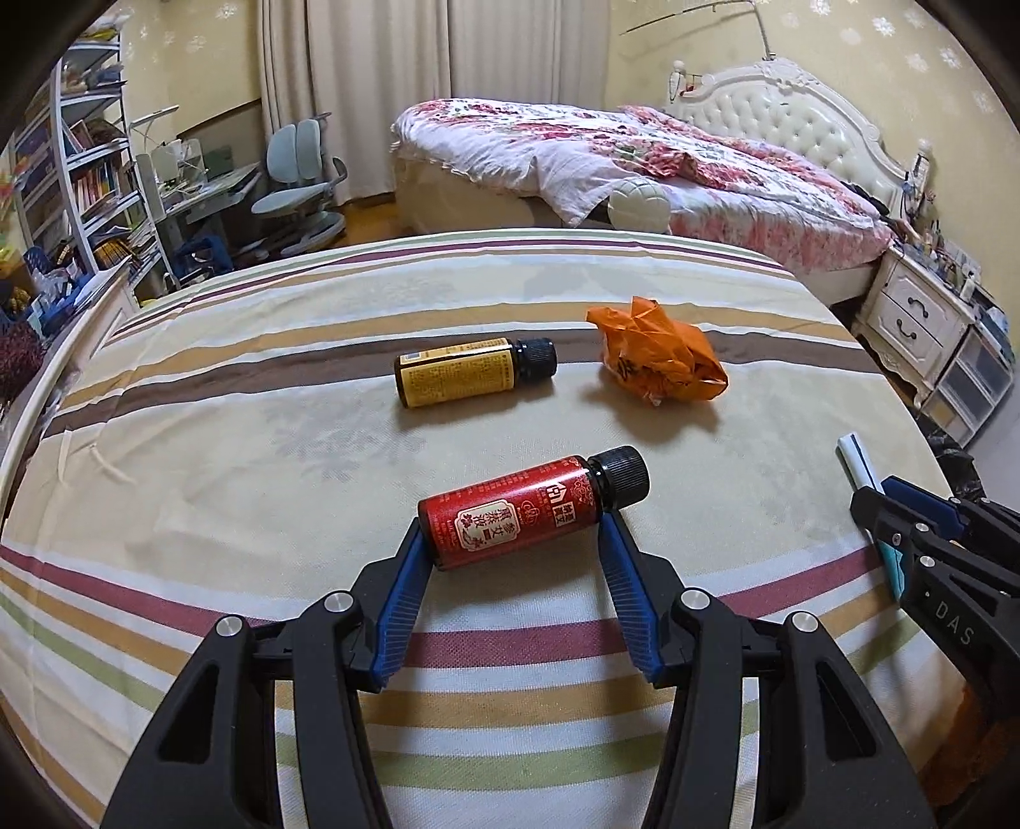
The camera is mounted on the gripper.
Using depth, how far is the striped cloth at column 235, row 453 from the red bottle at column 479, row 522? They're about 13.7 centimeters apart.
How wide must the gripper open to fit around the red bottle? Just about 2.1 centimeters.
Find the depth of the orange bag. Looks like 14.8 centimeters.
